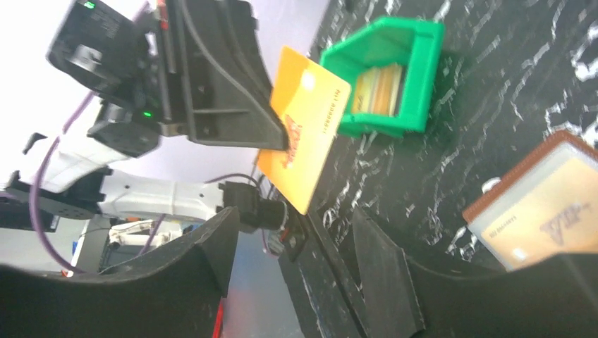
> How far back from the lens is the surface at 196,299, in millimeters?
89
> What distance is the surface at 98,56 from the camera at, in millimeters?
241
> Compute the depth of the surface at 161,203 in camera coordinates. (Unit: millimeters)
506
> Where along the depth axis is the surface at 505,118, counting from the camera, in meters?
0.273
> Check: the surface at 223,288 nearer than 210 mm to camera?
yep
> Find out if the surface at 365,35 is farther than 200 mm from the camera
yep
